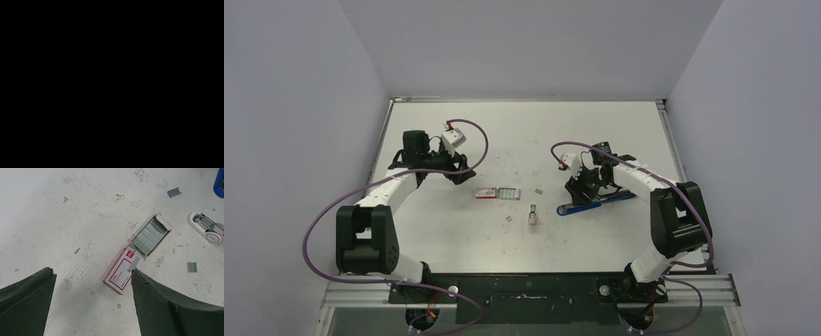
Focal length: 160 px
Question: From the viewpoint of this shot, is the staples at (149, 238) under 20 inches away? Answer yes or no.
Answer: Yes.

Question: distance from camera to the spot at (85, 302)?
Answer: About 9.8 inches.

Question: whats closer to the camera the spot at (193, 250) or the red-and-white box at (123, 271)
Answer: The red-and-white box at (123, 271).

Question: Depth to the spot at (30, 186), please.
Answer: About 10.5 inches.

